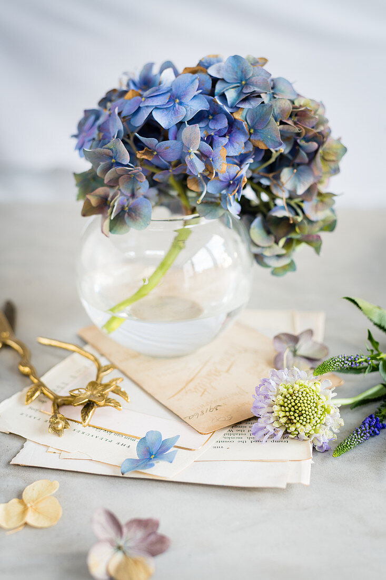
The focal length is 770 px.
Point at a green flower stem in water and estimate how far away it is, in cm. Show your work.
Pixel: (150, 281)
Edges: (105, 331), (191, 230)
Apparent span = √((191 − 105)² + (331 − 230)²) = 133 px
Physical span ≈ 8.6 cm
Depth = focal length × physical span / apparent span = 770 × 8.6 / 133 = 49.8 cm
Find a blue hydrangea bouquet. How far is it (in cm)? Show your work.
Pixel: (214, 155)
Edges: (79, 129), (334, 173)
Apparent span = √((334 − 79)² + (173 − 129)²) = 259 px
Physical span ≈ 15.5 cm
Depth = focal length × physical span / apparent span = 770 × 15.5 / 259 = 46.1 cm
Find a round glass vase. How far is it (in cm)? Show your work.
Pixel: (166, 282)
Edges: (79, 293), (251, 270)
Apparent span = √((251 − 79)² + (293 − 270)²) = 174 px
Physical span ≈ 11.5 cm
Depth = focal length × physical span / apparent span = 770 × 11.5 / 174 = 50.9 cm
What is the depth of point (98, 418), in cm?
46.9
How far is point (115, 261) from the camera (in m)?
0.522
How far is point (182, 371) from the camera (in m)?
0.523
